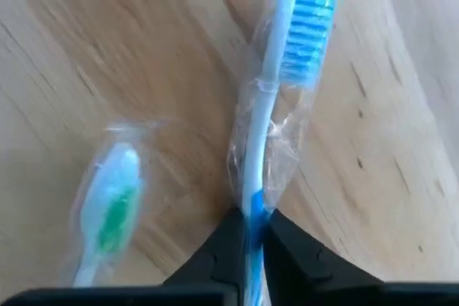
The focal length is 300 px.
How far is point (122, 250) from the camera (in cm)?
9.4
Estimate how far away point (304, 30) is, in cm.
8.1
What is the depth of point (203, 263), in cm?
6.5
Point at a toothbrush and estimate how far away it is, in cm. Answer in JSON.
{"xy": [111, 200], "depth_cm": 8.9}
